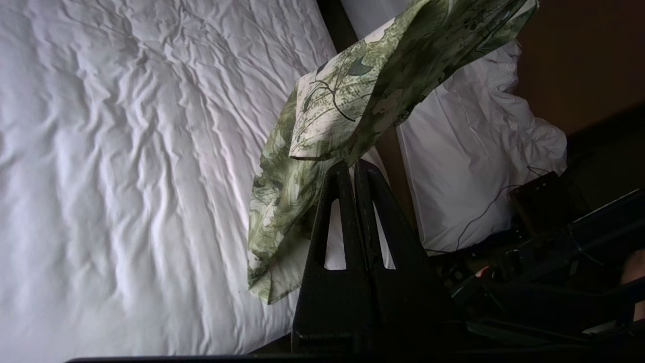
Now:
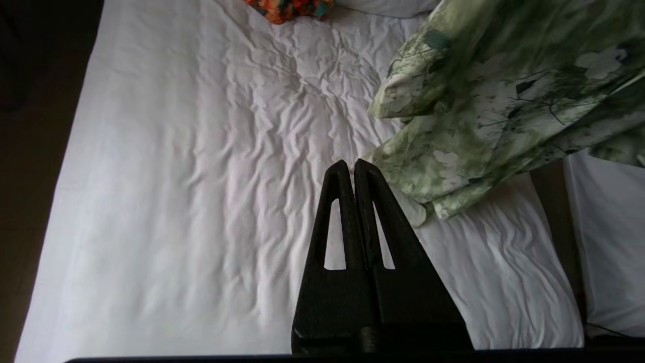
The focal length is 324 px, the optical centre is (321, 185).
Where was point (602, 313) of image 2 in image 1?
[429, 240]
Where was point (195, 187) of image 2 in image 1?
[9, 169]
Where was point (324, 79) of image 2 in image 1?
[168, 44]
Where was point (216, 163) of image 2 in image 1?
[37, 139]
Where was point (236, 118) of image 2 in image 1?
[57, 85]
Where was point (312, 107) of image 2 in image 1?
[156, 74]
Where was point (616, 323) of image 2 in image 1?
[438, 245]
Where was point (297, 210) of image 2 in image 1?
[153, 184]
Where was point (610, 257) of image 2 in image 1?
[431, 196]
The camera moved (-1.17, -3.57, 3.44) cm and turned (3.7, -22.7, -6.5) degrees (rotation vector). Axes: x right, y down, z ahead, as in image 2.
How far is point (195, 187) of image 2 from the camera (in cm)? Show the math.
Match in image 1: (9, 169)
Lens distortion: small
Corrected for the turn = (9, 169) rotated by (-3.7, 22.7, 6.5) degrees = (197, 170)
Parallax in y = 170 - 187 = -17 px
Pixels from centre = 170 - 185 = -15 px
Depth = (focal length * move down - pixels from centre * move ahead) / parallax = (324 * (-3.57) - (-15) * 3.44) / (-17) = (-1156.68 - (-51.6)) / (-17) = -1105.08 / (-17) = 65.0 cm
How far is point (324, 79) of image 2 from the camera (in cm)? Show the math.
Match in image 1: (168, 44)
Lens distortion: small
Corrected for the turn = (168, 44) rotated by (-3.7, 22.7, 6.5) degrees = (322, 72)
Parallax in y = 72 - 79 = -7 px, too small to triangulate
Estimated depth ~ 88.3 cm
